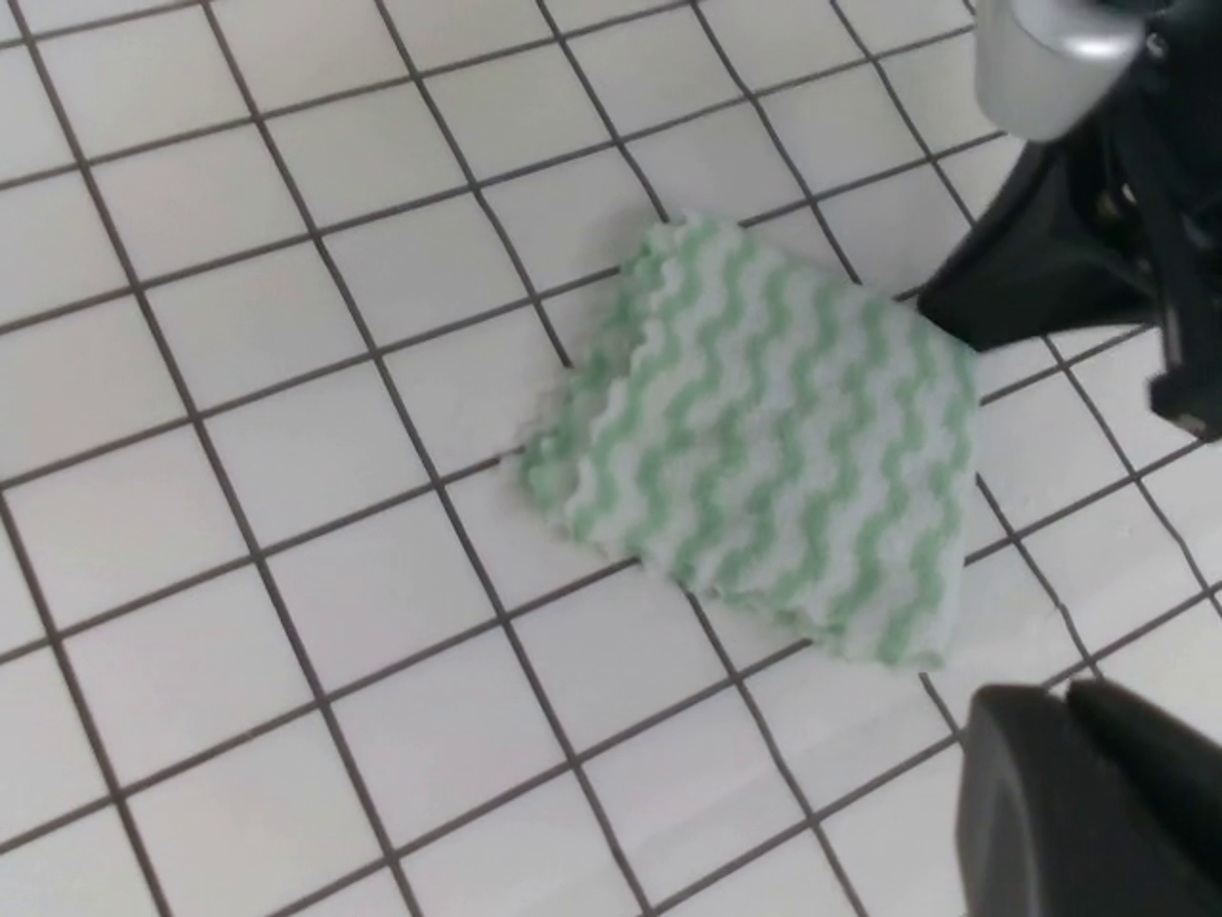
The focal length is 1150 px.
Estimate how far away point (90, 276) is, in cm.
30.3
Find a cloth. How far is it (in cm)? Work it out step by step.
Position in the image: (757, 434)
Edge pixels: (591, 353), (963, 521)
Span in pixels = √((963 - 591)² + (521 - 353)²) = 408 px
Physical span ≈ 11.6 cm
Depth = focal length · physical span / span in pixels = 1150 · 11.6 / 408 = 32.7 cm
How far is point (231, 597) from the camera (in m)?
0.281
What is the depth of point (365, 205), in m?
0.327
